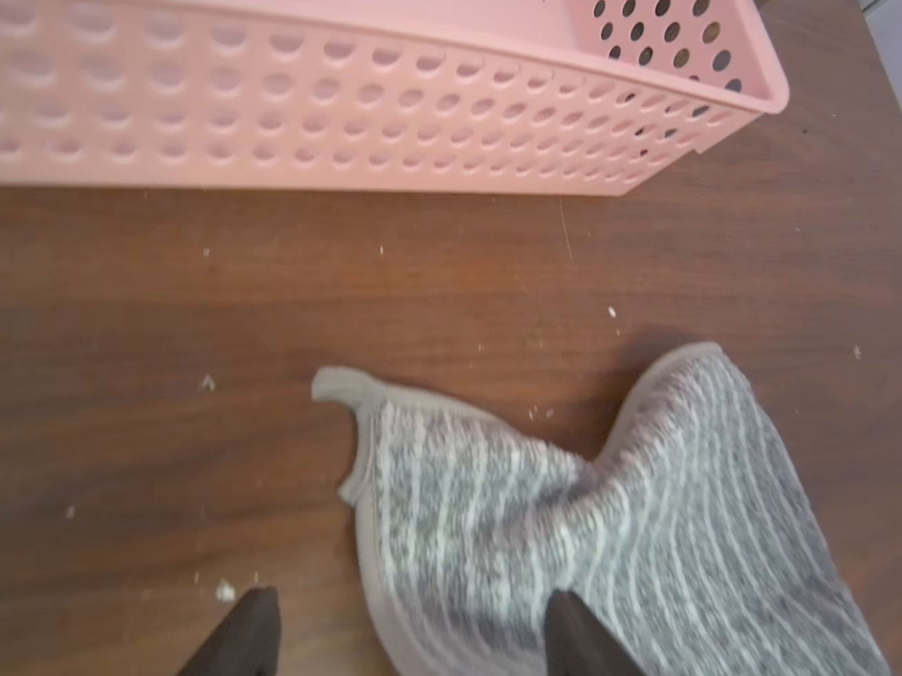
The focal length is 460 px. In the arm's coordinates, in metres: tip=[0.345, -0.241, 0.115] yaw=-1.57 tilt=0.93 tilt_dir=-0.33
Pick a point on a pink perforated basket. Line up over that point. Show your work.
Pink perforated basket: pixel (423, 41)
Spot straight below the gripper: (315, 564)
Gap right in the image ≈ -0.003 m
Gap up in the image ≈ 0.126 m
Image right, in the arm's axes = (cos(yaw), sin(yaw)) = (cos(-1.57), sin(-1.57)) = (0.001, -1.000)
Image up, in the arm's axes = (-sin(yaw), cos(yaw)) = (1.000, 0.001)
Move = gap right · image right + gap up · image up = -0.003 · (0.001, -1.000) + 0.126 · (1.000, 0.001) = (0.126, 0.003) m
Goal = tip + move = (0.345, -0.241) + (0.126, 0.003) = (0.471, -0.238) m
Length of the move = √(0.126² + 0.003²) = 0.126 m
Lined up before moving (within 0.02 m)? 0.126 ≥ 0.02, so no
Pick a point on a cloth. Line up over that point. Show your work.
Cloth: pixel (674, 529)
Spot straight below the gripper: (315, 564)
Gap right in the image ≈ 0.155 m
Gap up in the image ≈ 0.010 m
Image right, in the arm's axes = (cos(yaw), sin(yaw)) = (cos(-1.57), sin(-1.57)) = (0.001, -1.000)
Image up, in the arm's axes = (-sin(yaw), cos(yaw)) = (1.000, 0.001)
Move = gap right · image right + gap up · image up = 0.155 · (0.001, -1.000) + 0.010 · (1.000, 0.001) = (0.010, -0.155) m
Goal = tip + move = (0.345, -0.241) + (0.010, -0.155) = (0.355, -0.396) m
Length of the move = √(0.010² + (-0.155)²) = 0.155 m
Lined up before moving (within 0.02 m)? 0.155 ≥ 0.02, so no
